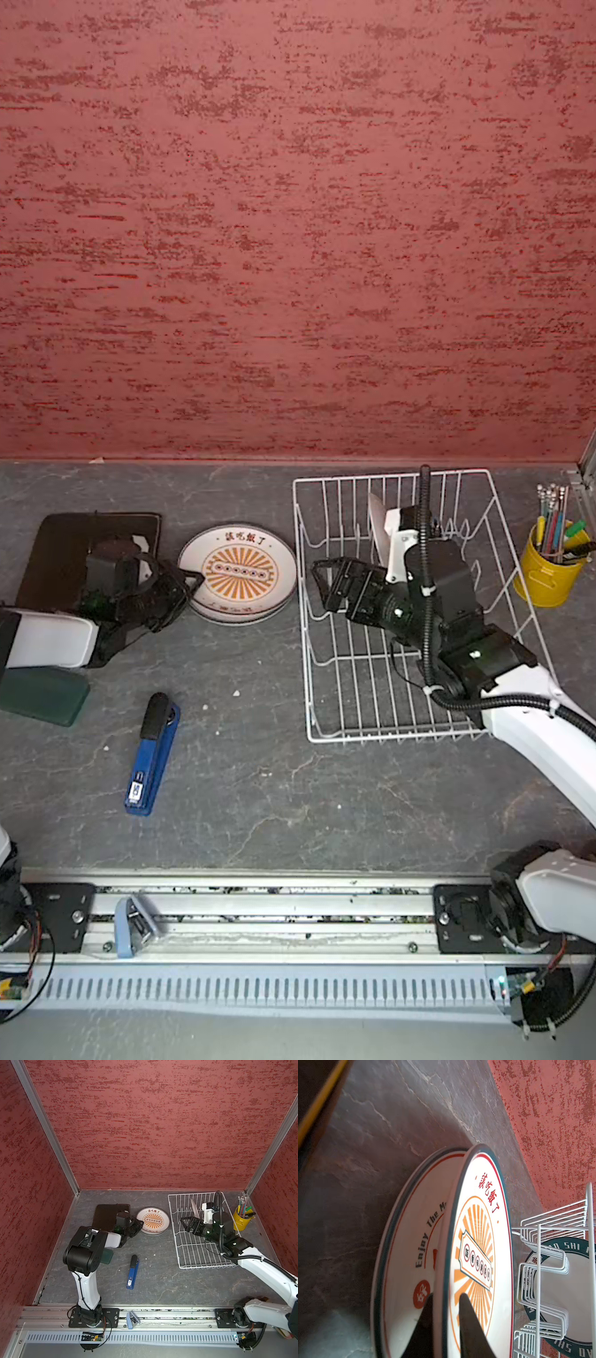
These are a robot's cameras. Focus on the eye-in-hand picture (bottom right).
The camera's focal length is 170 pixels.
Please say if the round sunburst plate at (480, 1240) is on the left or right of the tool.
right
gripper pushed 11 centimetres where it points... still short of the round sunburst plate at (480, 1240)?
No.
